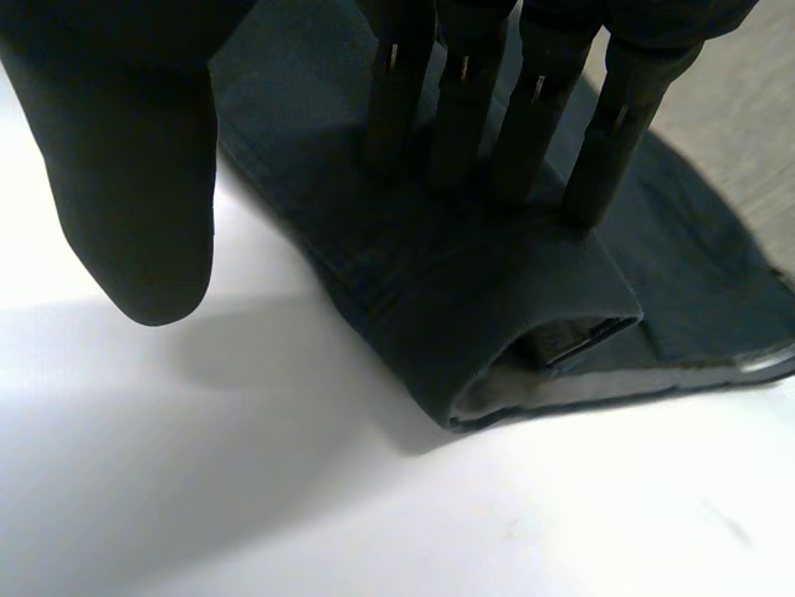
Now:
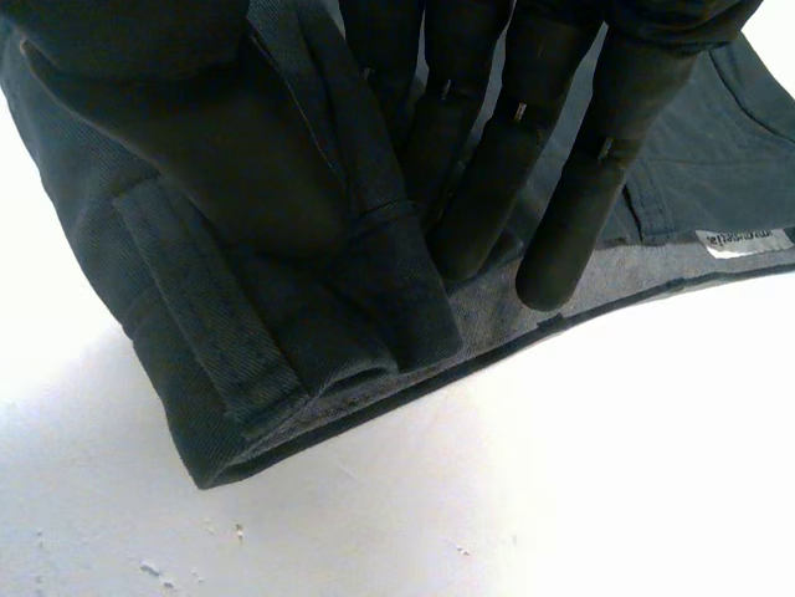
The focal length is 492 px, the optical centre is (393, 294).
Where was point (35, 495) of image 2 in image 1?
out of view
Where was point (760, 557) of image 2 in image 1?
out of view
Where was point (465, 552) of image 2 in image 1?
out of view
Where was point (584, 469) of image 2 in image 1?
out of view
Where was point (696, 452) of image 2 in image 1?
out of view
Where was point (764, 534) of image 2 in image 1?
out of view
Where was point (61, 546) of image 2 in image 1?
out of view
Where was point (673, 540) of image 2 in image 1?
out of view
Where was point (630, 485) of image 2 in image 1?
out of view
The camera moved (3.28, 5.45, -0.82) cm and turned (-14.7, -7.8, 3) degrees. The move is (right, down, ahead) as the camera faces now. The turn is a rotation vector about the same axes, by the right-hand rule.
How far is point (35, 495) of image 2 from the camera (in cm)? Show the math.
Same point in image 1: out of view, so can't triangulate
Depth by eye ≈ 9.8 cm
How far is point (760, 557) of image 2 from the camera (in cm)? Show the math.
Same point in image 1: out of view, so can't triangulate
Depth by eye ≈ 15.0 cm
